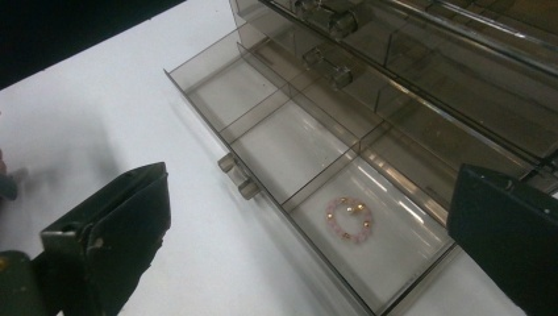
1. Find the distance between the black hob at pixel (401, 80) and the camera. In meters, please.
black hob not found
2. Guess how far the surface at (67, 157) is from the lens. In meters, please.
0.233
